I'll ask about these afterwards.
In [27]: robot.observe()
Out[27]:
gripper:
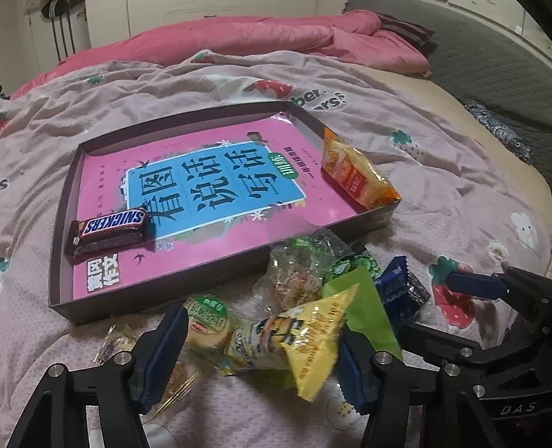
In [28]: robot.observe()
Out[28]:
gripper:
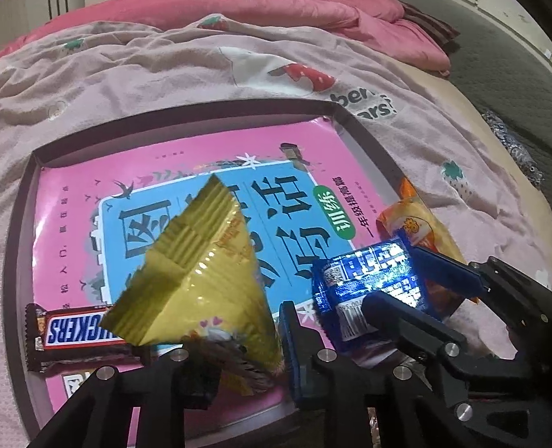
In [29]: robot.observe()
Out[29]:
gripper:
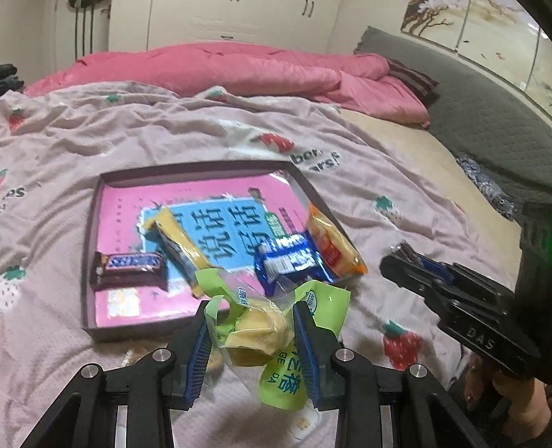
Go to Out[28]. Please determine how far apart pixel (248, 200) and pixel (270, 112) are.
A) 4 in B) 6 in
A)
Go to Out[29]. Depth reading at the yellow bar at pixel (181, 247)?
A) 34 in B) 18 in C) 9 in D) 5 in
C)
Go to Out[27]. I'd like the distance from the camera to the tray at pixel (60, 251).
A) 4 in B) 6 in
B)
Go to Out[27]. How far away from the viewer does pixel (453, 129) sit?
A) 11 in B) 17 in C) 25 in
B)
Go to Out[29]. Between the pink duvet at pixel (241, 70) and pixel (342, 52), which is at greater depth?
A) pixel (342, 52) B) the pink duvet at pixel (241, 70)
A)
